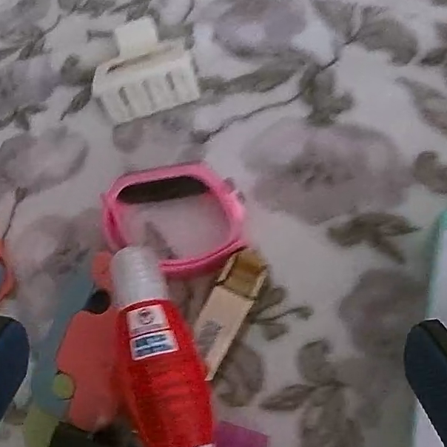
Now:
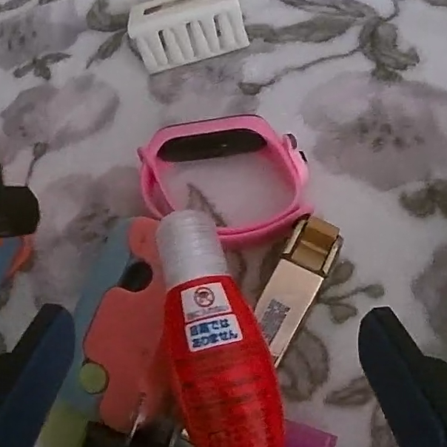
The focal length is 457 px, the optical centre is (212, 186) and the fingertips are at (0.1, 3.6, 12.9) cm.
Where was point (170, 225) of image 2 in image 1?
[121, 257]
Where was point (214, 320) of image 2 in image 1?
[153, 335]
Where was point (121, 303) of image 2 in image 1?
[86, 324]
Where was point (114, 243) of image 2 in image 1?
[81, 274]
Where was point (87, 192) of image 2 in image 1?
[62, 230]
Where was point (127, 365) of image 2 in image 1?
[91, 375]
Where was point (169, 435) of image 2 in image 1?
[123, 432]
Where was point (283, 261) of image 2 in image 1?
[217, 288]
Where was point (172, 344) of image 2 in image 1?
[122, 356]
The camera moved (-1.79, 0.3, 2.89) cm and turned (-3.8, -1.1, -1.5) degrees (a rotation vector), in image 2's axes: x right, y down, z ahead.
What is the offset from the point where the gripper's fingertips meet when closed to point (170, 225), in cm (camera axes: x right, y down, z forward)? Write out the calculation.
In image 1: (121, 257)
Lens distortion: small
Corrected for the turn = (121, 257) rotated by (3.8, 1.1, 1.5) degrees = (129, 224)
Parallax in x = 129 − 170 = -41 px
Pixels from centre = 129 − 212 = -83 px
Depth = (focal length × move right − pixels from centre × move ahead) / parallax = (457 × (-1.79) − (-83) × 2.89) / (-41) = (-818.03 − (-239.87)) / (-41) = -578.16 / (-41) = 14.1 cm
Right of the camera = (x − centre x) × depth / focal length = (170 − 212) × 14.1 / 457 = -1.3 cm
Down from the camera = (y − centre y) × depth / focal length = (225 − 186) × 14.1 / 457 = 1.2 cm
From the fingertips = (right, down, depth) − fingertips = (-1.3, 1.2, 14.1) − (0.1, 3.6, 12.9) = (-1.4, -2.4, 1.2) cm
Would the fingertips close on that exact spot? no
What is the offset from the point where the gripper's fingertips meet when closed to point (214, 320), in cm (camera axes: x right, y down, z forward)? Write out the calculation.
In image 1: (153, 335)
Lens distortion: small
Corrected for the turn = (153, 335) rotated by (3.8, 1.1, 1.5) degrees = (160, 300)
Parallax in x = 160 − 214 = -54 px
Pixels from centre = 160 − 212 = -52 px
Depth = (focal length × move right − pixels from centre × move ahead) / parallax = (457 × (-1.79) − (-52) × 2.89) / (-54) = (-818.03 − (-150.28)) / (-54) = -667.75 / (-54) = 12.4 cm
Right of the camera ≈ 0.1 cm
Down from the camera ≈ 3.8 cm
From the fingertips = (right, down, depth) − fingertips = (0.1, 3.8, 12.4) − (0.1, 3.6, 12.9) = (0.0, 0.2, -0.5) cm
Would the fingertips close on that exact spot? yes
